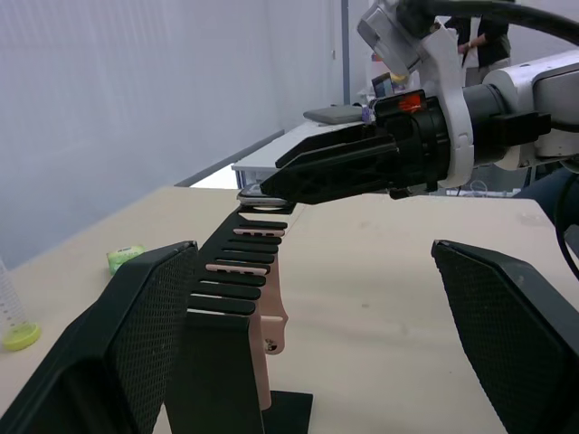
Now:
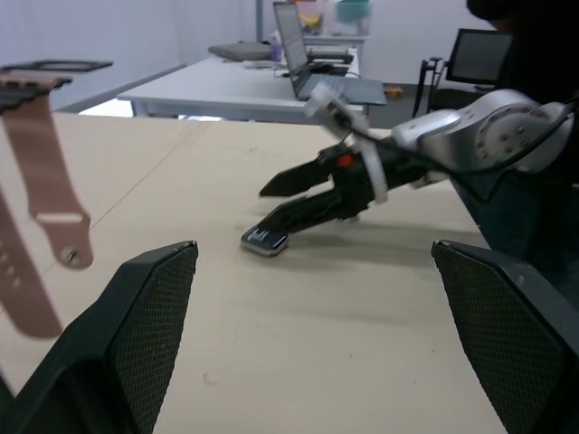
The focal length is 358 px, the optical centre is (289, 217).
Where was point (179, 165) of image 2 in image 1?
[302, 239]
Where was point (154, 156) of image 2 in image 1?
hidden
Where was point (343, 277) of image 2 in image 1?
hidden
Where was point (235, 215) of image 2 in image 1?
[362, 292]
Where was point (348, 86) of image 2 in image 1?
hidden
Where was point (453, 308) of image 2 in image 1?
on the gripper
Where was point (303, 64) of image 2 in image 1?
hidden
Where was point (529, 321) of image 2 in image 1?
on the gripper
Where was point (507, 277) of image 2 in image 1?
on the gripper
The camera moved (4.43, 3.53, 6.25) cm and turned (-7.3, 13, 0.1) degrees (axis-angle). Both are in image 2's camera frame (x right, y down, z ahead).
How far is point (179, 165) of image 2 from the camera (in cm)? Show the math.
Match in image 1: (302, 239)
Lens distortion: small
Corrected for the turn = (302, 239) rotated by (7.3, -13, -0.1) degrees = (220, 193)
Shift in x = 220 − 179 = 41 px
Pixels from centre = 220 − 289 = -69 px
Depth = (focal length × move right − pixels from centre × move ahead) / shift = (358 × 4.43 − (-69) × 6.25) / 41 = (1585.94 − (-431.25)) / 41 = 2017.19 / 41 = 49.2 cm
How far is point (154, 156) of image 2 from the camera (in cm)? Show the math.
Match in image 1: hidden, so can't triangulate
Estimated depth ≈ 51.2 cm
